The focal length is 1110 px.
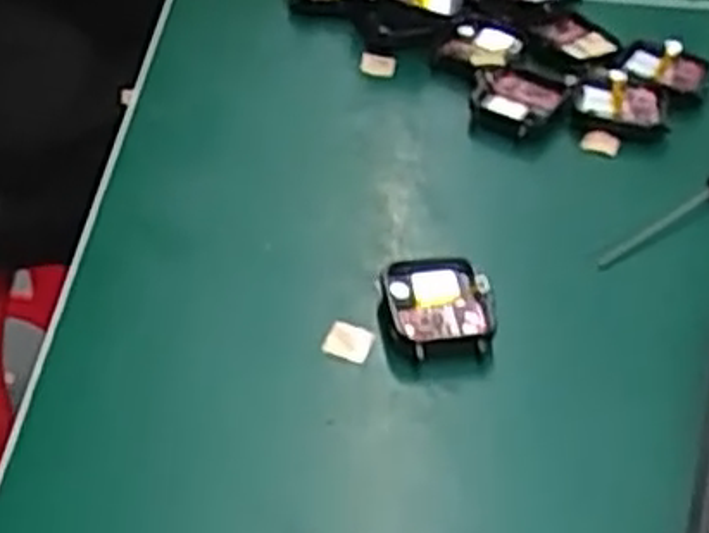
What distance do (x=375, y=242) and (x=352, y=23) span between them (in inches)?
6.53

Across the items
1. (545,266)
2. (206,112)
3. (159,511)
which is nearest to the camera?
(159,511)

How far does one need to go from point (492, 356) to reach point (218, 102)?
199 millimetres

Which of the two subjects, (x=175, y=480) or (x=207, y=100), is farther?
(x=207, y=100)

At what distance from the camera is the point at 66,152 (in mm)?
802

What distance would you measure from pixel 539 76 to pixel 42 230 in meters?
0.451

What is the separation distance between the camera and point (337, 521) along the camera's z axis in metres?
0.343

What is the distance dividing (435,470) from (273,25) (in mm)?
294

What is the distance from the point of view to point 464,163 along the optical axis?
1.569ft

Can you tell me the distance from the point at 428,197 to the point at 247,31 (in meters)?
0.167

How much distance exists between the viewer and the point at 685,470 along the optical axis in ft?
1.131

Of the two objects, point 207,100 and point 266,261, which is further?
point 207,100

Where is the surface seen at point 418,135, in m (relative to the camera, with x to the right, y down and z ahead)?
(0.028, -0.058, 0.490)

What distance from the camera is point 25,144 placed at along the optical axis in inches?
31.49

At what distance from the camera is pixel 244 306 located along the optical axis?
412 mm

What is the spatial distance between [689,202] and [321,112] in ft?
0.550

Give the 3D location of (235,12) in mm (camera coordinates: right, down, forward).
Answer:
(-62, -131, 578)

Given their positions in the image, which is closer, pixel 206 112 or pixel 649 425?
pixel 649 425

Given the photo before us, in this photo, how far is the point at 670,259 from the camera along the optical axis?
1.431 ft

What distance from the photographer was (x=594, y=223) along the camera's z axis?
0.448 m

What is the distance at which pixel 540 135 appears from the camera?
0.495 m

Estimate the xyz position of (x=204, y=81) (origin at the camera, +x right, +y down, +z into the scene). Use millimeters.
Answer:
(-71, -87, 528)

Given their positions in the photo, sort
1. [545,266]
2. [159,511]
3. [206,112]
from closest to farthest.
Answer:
[159,511]
[545,266]
[206,112]
